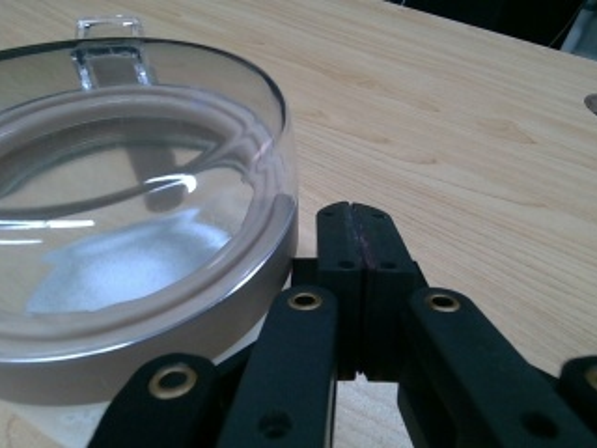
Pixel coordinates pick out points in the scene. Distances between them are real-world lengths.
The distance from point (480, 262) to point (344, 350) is 13.4 centimeters.
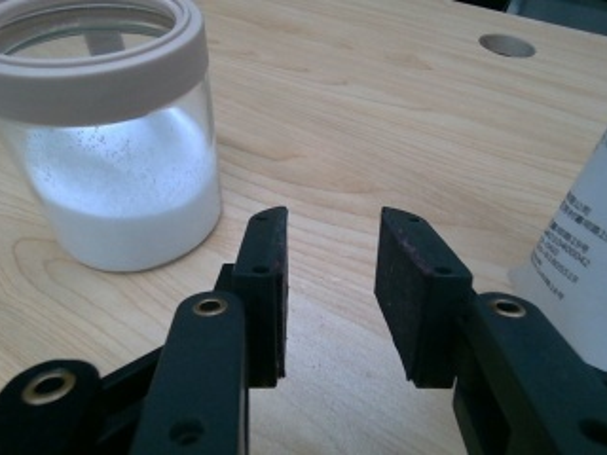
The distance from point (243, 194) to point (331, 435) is 12.3 centimeters.
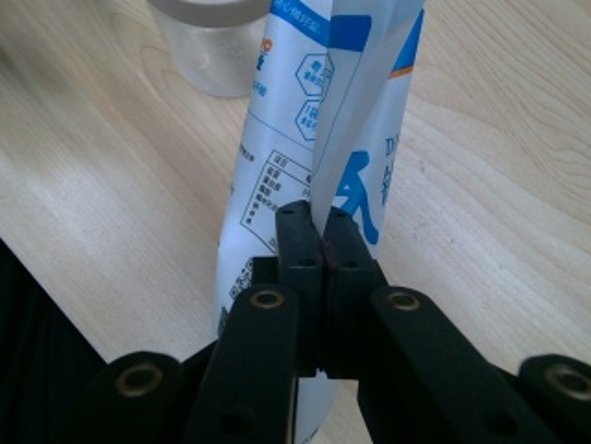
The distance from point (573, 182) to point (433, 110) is 9.6 centimeters.
